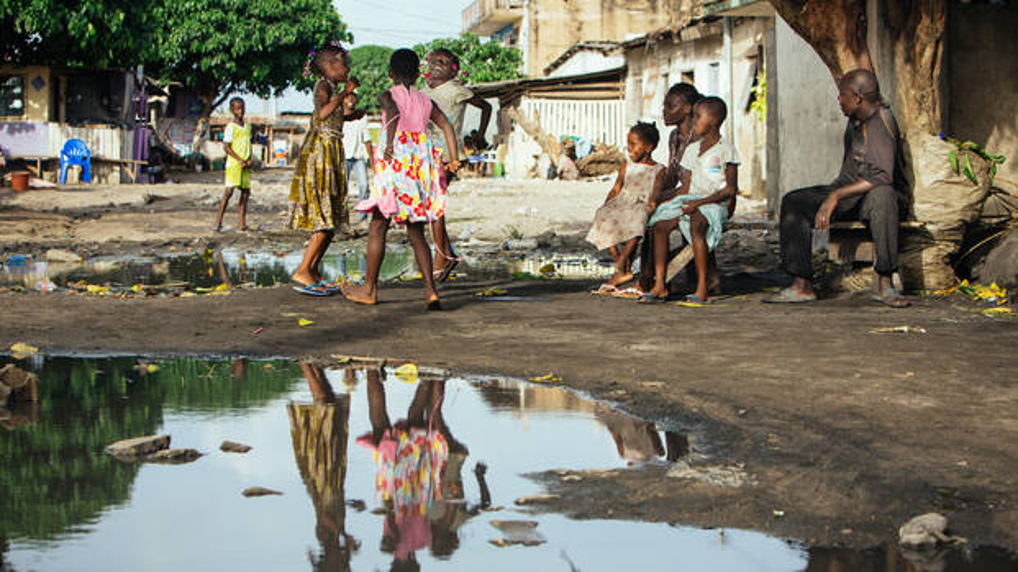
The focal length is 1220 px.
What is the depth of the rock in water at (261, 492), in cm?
362.1
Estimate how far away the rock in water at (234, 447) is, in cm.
414.8
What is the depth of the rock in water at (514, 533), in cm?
324.2
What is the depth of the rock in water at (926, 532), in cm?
309.2
